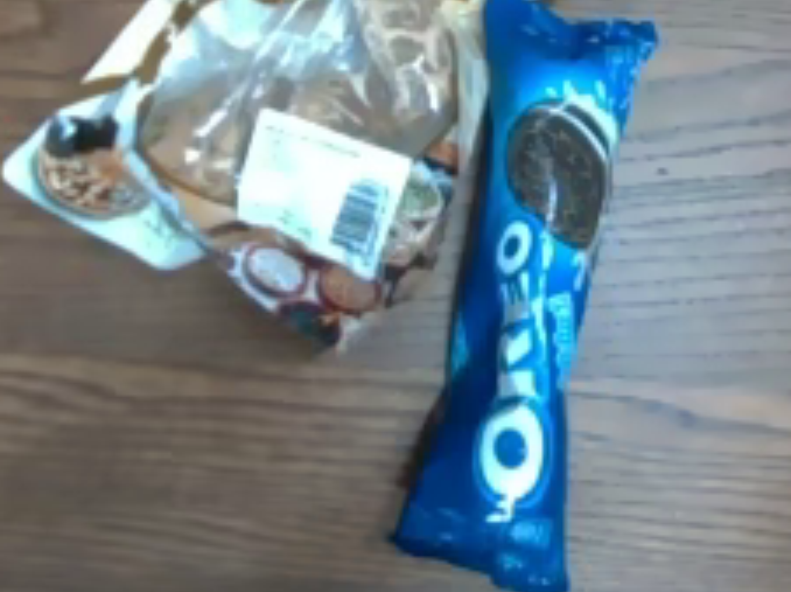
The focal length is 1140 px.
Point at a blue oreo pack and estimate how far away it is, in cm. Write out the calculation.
Position in the image: (488, 502)
Endpoints: (478, 569), (572, 23)
Size in pixels = √((572 − 478)² + (569 − 23)²) = 554 px
Actual size ≈ 18.0 cm
Distance from the camera = focal length × actual size / size in pixels = 1140 × 18.0 / 554 = 37.0 cm
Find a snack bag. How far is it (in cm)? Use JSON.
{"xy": [253, 152], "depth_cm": 34.9}
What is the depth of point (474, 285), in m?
0.376
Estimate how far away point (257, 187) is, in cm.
35.1
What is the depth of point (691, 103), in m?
0.412
